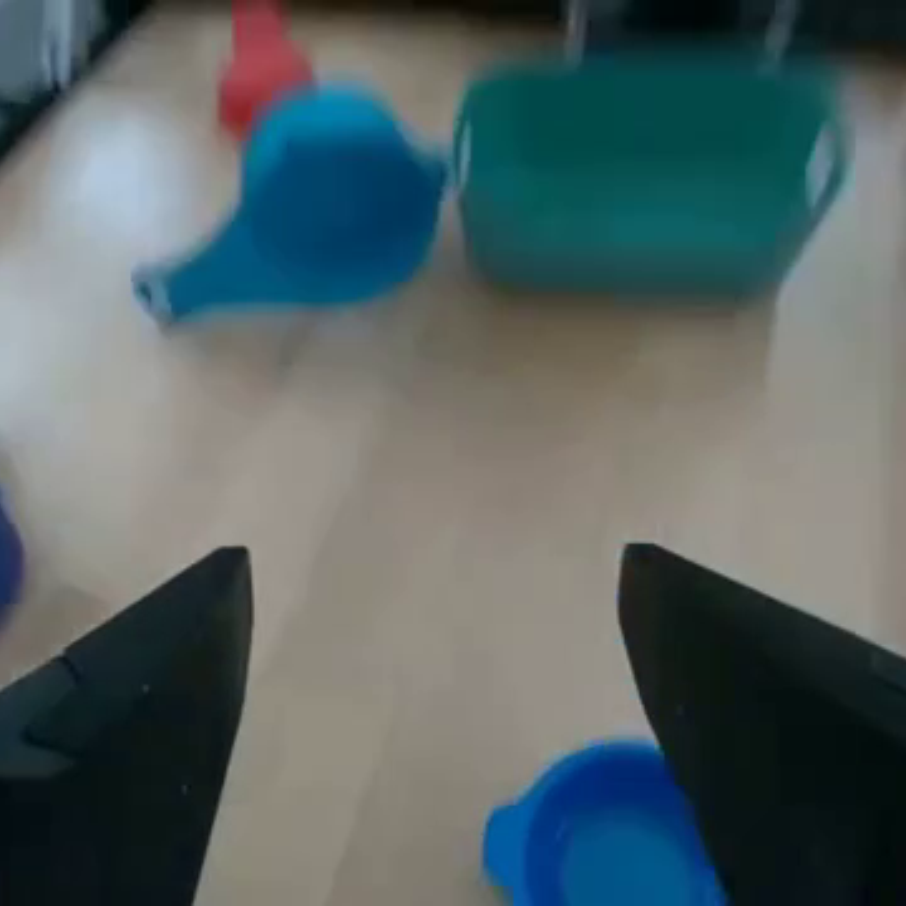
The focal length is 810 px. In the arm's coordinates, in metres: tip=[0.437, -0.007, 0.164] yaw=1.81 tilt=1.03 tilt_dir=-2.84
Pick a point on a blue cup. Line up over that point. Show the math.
Blue cup: at (600, 831)
Going straight down, the gripper lands at: (461, 849)
Offset right in the image ≈ 0.040 m
Offset up in the image ≈ 0.004 m
Image right, in the arm's axes = (cos(yaw), sin(yaw)) = (cos(1.81), sin(1.81)) = (-0.237, 0.972)
Image up, in the arm's axes = (-sin(yaw), cos(yaw)) = (-0.972, -0.237)
Move = offset right * image right + offset up * image up = 0.040 * (-0.237, 0.972) + 0.004 * (-0.972, -0.237) = (-0.013, 0.038) m
New position = tip + move = (0.437, -0.007) + (-0.013, 0.038) = (0.424, 0.031) m
Distance to move = sqrt((-0.013)^2 + 0.038^2) = 0.040 m
Already lined up (within 0.02 m)? 0.040 >= 0.02, so no
